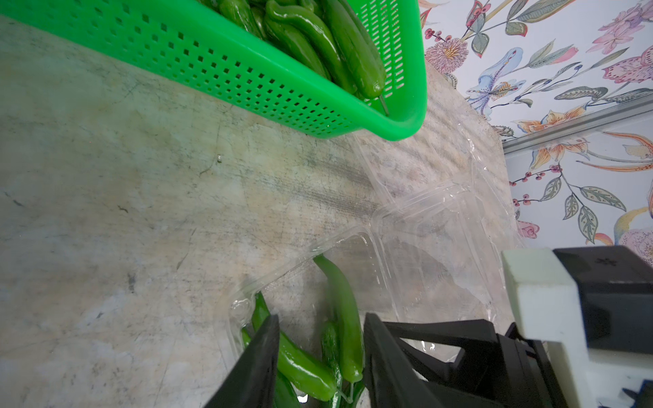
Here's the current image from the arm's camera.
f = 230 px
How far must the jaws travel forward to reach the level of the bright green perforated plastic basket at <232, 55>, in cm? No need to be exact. 6 centimeters.
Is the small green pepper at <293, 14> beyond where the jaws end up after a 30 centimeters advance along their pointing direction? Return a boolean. False
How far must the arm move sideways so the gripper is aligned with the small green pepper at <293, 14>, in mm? Left by 23 millimeters.
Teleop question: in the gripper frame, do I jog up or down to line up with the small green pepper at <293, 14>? Up.
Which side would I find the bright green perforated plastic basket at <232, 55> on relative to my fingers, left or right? Left.
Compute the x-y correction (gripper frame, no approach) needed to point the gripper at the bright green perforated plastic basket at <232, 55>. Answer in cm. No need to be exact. Left by 4 centimeters and up by 10 centimeters.
